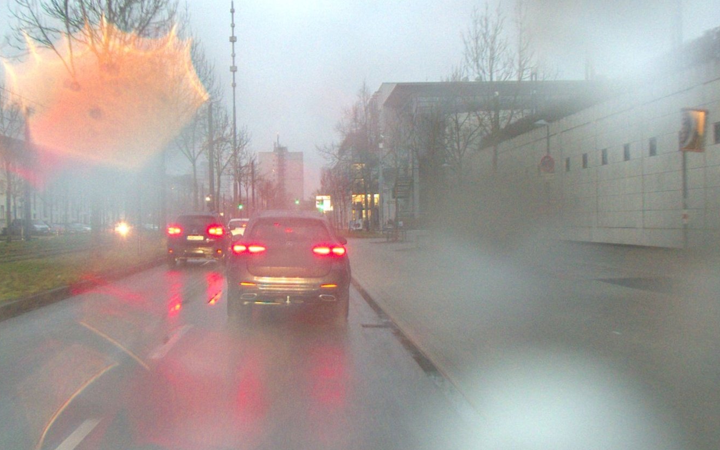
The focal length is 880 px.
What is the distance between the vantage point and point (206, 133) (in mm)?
52391

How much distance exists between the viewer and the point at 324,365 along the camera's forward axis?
483 inches

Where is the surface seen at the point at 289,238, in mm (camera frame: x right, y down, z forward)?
(-1001, 185, 12368)

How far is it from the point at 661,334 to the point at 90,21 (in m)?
17.2

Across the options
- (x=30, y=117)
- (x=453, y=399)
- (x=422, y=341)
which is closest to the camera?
(x=453, y=399)

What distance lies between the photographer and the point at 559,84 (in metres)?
31.6

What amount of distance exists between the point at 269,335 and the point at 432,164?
26962mm

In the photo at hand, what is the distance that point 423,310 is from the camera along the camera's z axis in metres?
14.3

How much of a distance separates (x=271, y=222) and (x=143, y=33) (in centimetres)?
1621

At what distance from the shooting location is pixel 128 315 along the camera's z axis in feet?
44.1

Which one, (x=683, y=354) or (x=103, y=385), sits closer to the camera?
(x=103, y=385)

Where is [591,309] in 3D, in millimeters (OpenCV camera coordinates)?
(3456, 1200, 13328)

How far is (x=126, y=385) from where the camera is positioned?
25.9 feet

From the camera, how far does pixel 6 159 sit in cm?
5032

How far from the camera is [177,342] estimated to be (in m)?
10.7

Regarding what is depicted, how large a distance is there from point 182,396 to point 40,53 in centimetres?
1934

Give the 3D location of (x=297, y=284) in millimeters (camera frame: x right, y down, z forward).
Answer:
(-883, 801, 12308)

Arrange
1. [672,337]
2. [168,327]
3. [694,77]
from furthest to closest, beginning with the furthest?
1. [694,77]
2. [168,327]
3. [672,337]

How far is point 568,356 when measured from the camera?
9.27m

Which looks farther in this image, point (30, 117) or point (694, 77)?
point (30, 117)

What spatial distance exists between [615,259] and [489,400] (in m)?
19.1

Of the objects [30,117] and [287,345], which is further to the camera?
[30,117]

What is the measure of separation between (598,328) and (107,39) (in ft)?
59.2
